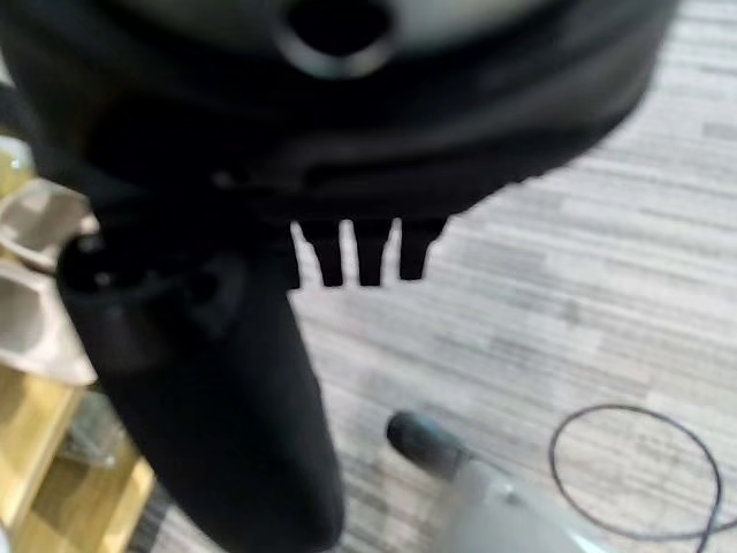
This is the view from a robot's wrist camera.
the depth at the point at (241, 472) in centimeters? No need to be exact. About 8 centimeters from the camera.
Could you estimate how far the point at (723, 73) is from the camera in centimeters? No need to be exact. About 55 centimeters.
How far is the point at (291, 530) from where the picture was taken in centimeters? No need to be exact. It's roughly 10 centimeters from the lens.
Depth reading at the point at (688, 486) in centimeters? No need to be exact. It's roughly 42 centimeters from the lens.
What's the spatial distance between the point at (241, 472) and the point at (688, 486) in centimeters? No need to be exact. The distance is about 58 centimeters.
What's the straight distance from the point at (210, 508) over to the point at (723, 73) in centimeters? No need to be exact. They're about 87 centimeters apart.
